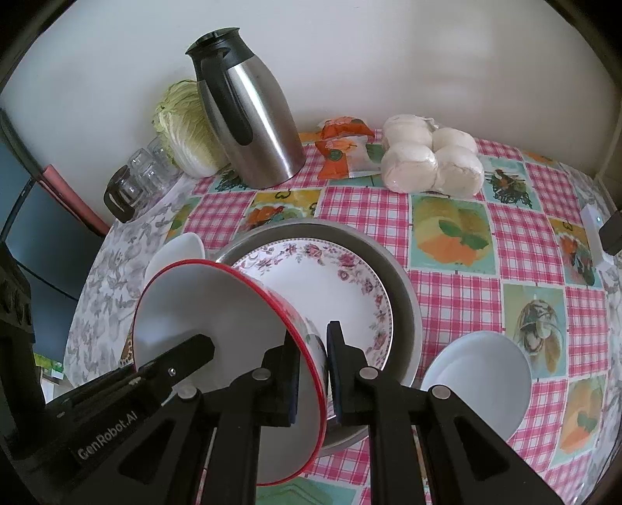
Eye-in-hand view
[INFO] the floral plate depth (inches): 10
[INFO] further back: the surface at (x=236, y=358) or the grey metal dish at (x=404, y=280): grey metal dish at (x=404, y=280)
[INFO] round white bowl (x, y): (x=478, y=373)
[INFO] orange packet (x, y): (x=342, y=148)
